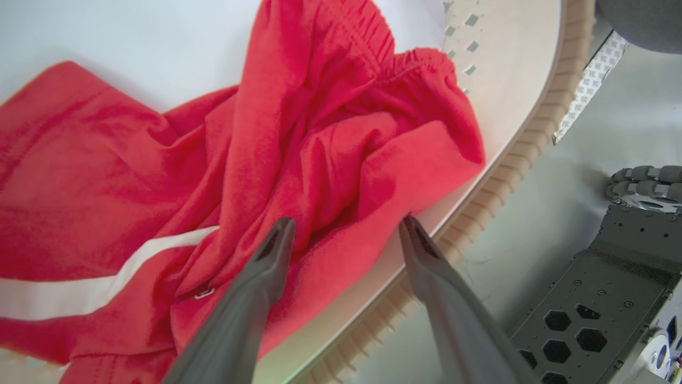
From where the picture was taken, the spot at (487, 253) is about 33.2 centimeters away.
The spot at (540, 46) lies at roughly 11.1 centimeters from the camera.
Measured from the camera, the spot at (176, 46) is 12.2 centimeters away.
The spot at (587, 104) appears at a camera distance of 33.8 centimeters.
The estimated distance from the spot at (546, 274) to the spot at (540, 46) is 40.3 centimeters.
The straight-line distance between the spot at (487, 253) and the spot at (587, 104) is 24.7 centimeters.
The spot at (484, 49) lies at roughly 13.5 centimeters from the camera.
